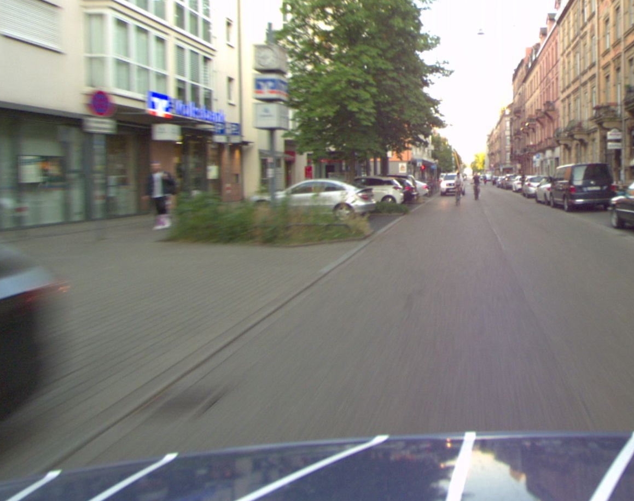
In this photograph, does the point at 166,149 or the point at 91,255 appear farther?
the point at 166,149

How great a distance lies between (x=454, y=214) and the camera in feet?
64.0

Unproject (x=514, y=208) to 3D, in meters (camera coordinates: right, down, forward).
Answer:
(9.14, -1.83, 21.74)

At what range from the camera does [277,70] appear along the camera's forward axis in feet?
40.8

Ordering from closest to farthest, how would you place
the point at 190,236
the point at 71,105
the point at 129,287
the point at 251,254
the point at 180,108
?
the point at 129,287, the point at 251,254, the point at 190,236, the point at 71,105, the point at 180,108

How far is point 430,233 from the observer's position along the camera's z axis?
13.8 m

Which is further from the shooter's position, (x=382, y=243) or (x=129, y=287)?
(x=382, y=243)

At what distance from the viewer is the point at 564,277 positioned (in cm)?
722

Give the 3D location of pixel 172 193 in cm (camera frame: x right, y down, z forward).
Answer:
(-357, -161, 1507)

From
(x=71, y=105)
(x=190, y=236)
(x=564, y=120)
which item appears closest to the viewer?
(x=190, y=236)

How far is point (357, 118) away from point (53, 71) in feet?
29.9

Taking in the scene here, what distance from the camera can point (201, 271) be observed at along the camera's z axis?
9.76 metres

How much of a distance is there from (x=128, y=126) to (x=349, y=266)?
1189 centimetres

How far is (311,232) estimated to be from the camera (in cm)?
1221

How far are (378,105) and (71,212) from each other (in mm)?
11115

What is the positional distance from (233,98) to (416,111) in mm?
10650

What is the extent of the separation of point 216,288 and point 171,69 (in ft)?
45.2

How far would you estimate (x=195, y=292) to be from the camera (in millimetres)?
8102

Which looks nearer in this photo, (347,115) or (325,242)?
(325,242)

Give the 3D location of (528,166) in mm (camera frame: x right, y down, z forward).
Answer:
(30396, -11773, 66342)

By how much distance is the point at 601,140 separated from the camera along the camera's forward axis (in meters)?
27.7

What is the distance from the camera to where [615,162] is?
25.0 m

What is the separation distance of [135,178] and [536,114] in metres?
50.7
